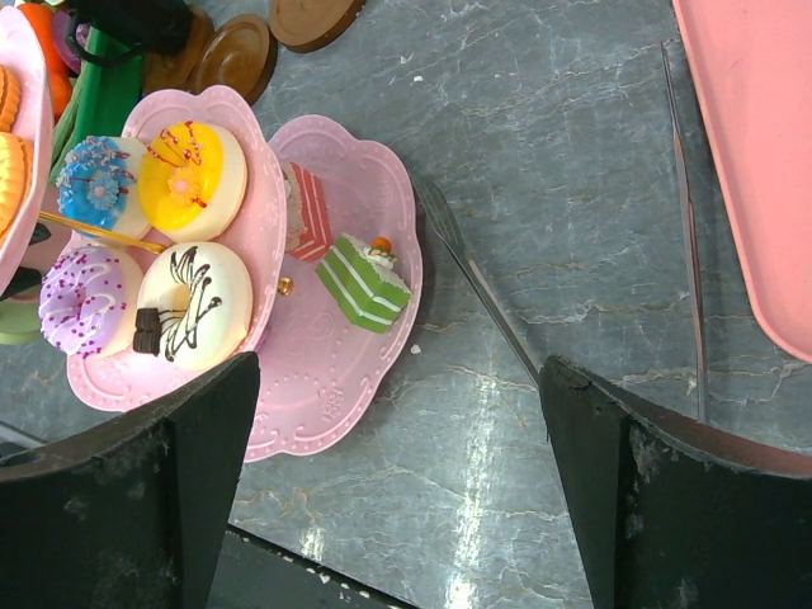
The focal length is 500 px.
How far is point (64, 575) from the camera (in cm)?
6.6
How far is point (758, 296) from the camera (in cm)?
22.9
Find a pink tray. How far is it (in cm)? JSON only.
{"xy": [749, 47], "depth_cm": 25.9}
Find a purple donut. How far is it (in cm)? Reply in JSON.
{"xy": [85, 291], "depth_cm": 29.4}
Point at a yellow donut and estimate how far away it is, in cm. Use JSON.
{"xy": [193, 178], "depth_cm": 25.5}
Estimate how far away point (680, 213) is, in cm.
26.3
